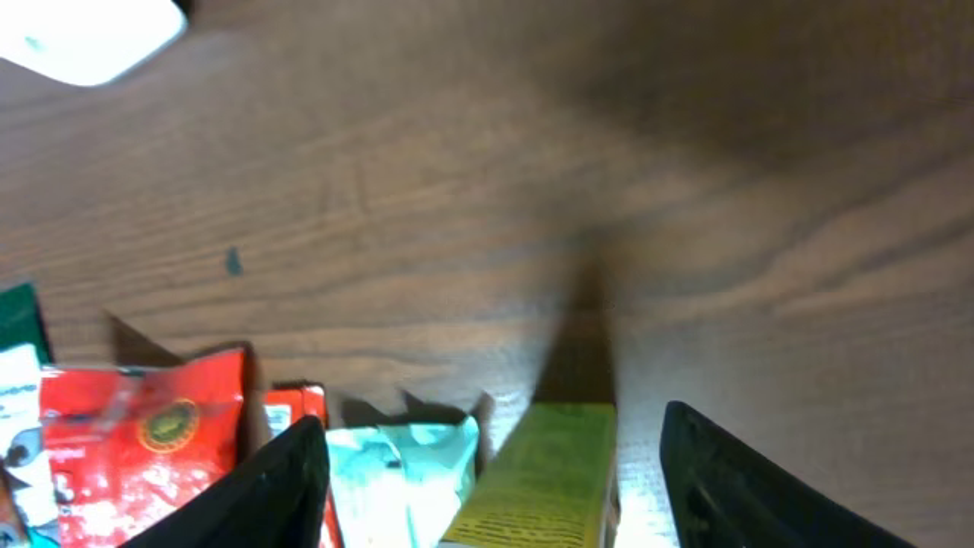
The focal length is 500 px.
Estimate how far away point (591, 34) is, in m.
0.211
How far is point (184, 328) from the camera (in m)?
0.281
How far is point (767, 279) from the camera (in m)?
0.197
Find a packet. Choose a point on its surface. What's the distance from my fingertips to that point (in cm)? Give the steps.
Where the fingertips would meet: pixel (481, 453), depth ≈ 9.5 cm
Packet: pixel (140, 423), depth ≈ 24.9 cm
Forward = object depth - fingertip depth = 24.9 - 9.5 = 15.4 cm
Right of the fingertips ≈ -17.4 cm
Down from the fingertips ≈ 4.3 cm
Distance = √(forward² + right² + down²) = √(15.4² + (-17.4)² + 4.3²) = 23.6 cm
